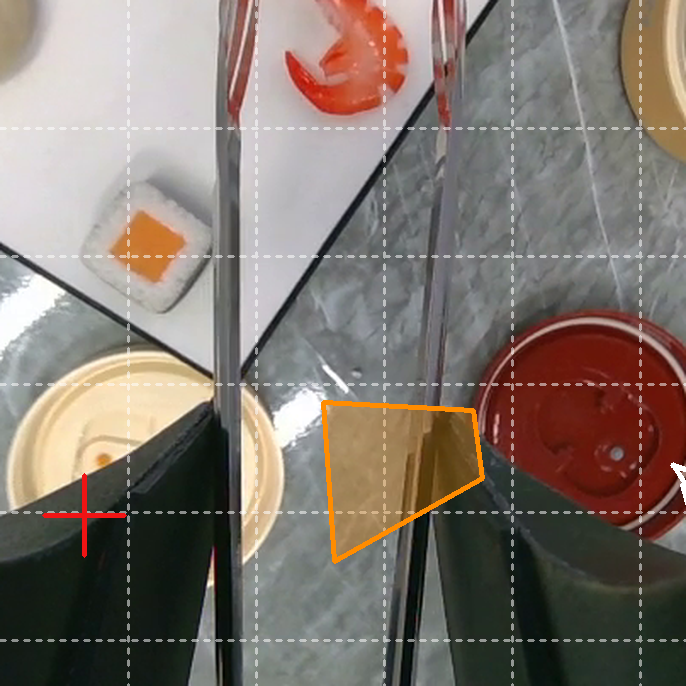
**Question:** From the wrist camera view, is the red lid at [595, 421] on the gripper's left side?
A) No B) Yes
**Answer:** A) No

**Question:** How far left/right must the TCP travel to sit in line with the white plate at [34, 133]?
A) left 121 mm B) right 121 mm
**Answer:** A) left 121 mm

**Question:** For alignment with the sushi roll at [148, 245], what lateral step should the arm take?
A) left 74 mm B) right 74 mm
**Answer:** A) left 74 mm

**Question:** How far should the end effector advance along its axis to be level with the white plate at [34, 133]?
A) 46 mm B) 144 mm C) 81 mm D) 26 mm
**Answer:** B) 144 mm

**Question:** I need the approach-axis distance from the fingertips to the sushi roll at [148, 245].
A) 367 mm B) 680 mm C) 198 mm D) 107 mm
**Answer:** D) 107 mm

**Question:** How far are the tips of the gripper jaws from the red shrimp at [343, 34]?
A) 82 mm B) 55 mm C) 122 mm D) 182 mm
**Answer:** D) 182 mm

